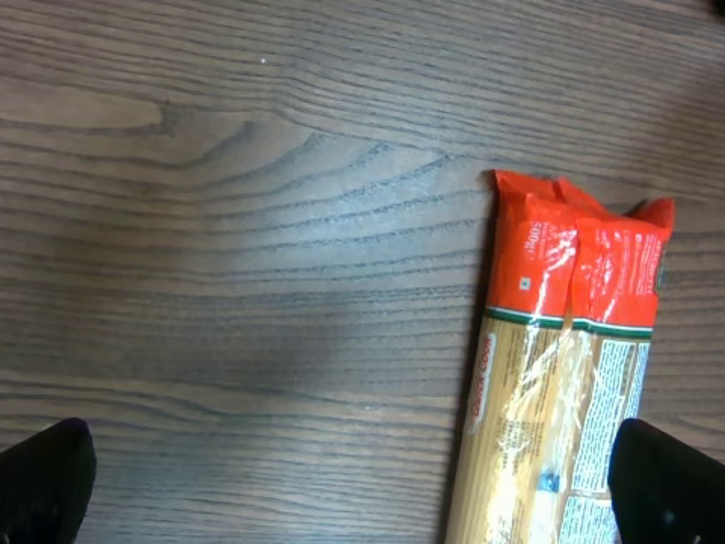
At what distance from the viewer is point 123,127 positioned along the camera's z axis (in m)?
0.207

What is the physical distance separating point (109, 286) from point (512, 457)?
19.8 centimetres

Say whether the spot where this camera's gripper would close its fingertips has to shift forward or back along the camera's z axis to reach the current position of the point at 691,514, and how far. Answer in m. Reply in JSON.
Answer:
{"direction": "back", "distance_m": 0.027}

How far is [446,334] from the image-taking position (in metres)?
0.246

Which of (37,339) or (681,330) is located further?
(681,330)

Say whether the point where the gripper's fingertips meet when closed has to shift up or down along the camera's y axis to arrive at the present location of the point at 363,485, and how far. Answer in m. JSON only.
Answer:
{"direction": "down", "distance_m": 0.072}

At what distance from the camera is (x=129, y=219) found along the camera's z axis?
0.690ft

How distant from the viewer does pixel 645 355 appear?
0.235 metres

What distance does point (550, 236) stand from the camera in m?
0.222

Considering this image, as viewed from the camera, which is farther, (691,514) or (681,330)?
(681,330)

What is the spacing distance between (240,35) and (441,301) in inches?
6.05

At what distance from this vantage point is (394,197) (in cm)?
23.5

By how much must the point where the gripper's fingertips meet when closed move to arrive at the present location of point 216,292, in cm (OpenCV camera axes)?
(-6.2, -2.5, 12.6)

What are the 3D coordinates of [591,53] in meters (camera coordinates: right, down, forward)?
(0.115, -0.110, 0.250)

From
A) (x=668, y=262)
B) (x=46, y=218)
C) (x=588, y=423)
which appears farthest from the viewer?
(x=668, y=262)

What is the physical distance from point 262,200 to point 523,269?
0.401 ft

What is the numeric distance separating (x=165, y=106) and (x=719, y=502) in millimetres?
221

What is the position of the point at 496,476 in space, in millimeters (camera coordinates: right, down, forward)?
(62, 95, 229)

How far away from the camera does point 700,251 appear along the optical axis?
0.273 m

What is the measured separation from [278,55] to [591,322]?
0.185m

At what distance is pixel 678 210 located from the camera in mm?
268

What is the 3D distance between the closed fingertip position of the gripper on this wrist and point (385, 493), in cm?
17.0

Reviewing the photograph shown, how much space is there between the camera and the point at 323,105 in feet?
0.736

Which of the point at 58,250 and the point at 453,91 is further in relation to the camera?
the point at 453,91

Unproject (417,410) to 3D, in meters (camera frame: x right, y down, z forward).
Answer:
(0.027, 0.069, 0.246)

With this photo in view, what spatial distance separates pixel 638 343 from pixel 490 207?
0.093 meters

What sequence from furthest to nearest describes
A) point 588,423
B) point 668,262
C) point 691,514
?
1. point 668,262
2. point 588,423
3. point 691,514
